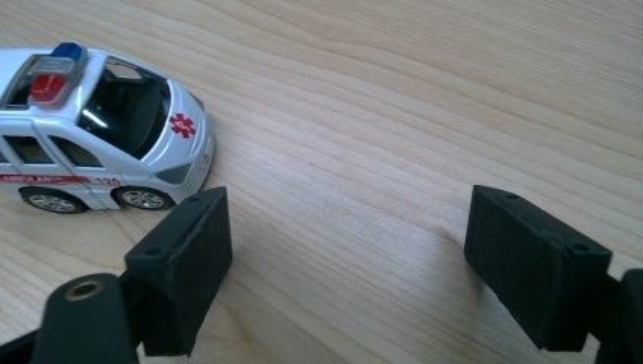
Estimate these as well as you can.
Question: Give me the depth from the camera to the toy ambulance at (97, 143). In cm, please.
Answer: About 9.2 cm from the camera.

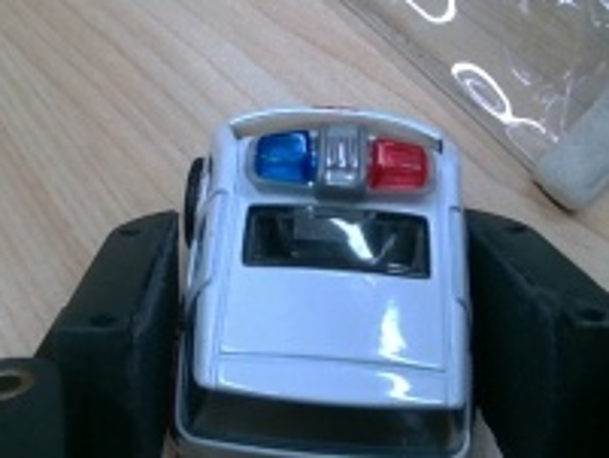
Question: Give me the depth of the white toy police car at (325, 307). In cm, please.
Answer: About 7.5 cm from the camera.

